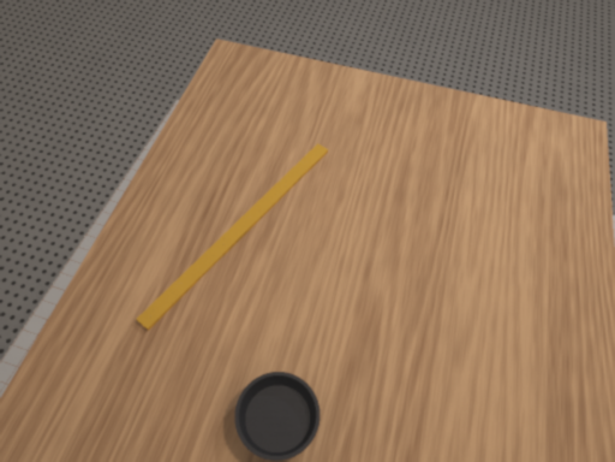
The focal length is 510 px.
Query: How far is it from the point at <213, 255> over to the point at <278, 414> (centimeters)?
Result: ~13 cm
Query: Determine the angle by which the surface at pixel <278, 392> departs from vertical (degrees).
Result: ~90 deg
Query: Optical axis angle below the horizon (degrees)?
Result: ~57 deg
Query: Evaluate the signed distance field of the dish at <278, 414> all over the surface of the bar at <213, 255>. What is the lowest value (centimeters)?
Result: ~9 cm
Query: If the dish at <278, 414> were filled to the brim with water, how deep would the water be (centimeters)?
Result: ~1 cm
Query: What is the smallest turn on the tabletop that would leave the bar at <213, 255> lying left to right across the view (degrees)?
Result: ~53 deg
